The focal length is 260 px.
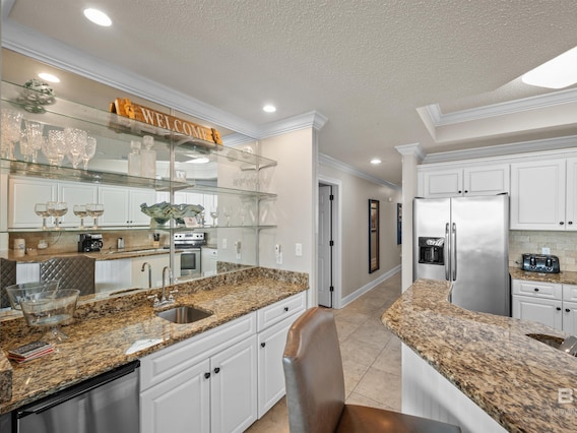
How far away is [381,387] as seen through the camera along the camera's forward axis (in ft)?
7.70

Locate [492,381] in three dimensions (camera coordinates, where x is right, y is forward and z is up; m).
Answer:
(0.63, 0.77, -0.51)

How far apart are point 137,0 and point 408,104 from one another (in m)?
1.97

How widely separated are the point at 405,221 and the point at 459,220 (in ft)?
2.23

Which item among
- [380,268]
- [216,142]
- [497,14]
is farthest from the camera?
[380,268]

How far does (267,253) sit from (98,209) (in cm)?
153

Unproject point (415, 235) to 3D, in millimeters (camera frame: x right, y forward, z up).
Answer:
(1625, 3234, -240)

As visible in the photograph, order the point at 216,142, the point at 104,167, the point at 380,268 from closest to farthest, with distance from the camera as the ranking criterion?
1. the point at 104,167
2. the point at 216,142
3. the point at 380,268

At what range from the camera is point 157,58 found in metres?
1.67

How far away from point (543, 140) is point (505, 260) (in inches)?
63.0

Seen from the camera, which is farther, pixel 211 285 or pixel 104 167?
pixel 211 285

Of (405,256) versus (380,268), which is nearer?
(405,256)

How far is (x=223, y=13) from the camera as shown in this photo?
1281 mm

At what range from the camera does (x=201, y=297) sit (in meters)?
2.11

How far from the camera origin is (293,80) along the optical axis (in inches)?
73.4

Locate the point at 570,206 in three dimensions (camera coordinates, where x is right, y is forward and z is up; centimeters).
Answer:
(301, 264, 10)

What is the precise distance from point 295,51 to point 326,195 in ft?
10.3

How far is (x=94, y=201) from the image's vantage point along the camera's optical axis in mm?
1714

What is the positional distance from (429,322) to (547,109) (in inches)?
114

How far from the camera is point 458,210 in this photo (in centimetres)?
293

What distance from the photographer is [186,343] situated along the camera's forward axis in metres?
1.46

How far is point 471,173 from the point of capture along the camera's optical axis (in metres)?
3.16

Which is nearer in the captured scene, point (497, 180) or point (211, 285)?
point (211, 285)
